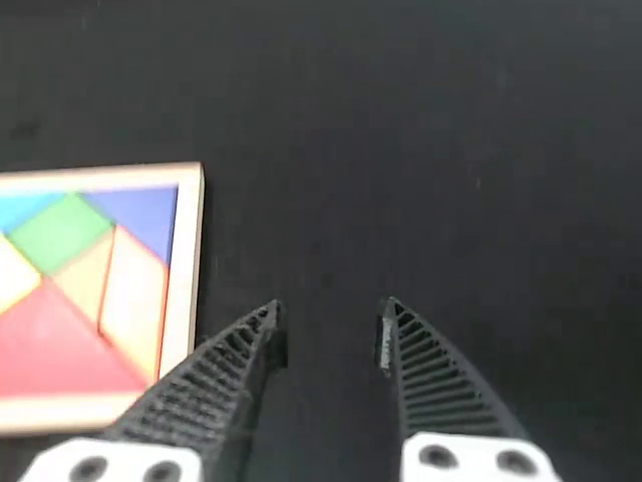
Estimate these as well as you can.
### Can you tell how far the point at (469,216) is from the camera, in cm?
20.7 centimetres

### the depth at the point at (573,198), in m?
0.211 metres

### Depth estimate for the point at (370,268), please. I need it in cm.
19.6 centimetres

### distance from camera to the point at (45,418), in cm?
16.4 centimetres

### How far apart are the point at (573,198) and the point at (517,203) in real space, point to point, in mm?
26 millimetres

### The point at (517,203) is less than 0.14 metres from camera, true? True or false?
False

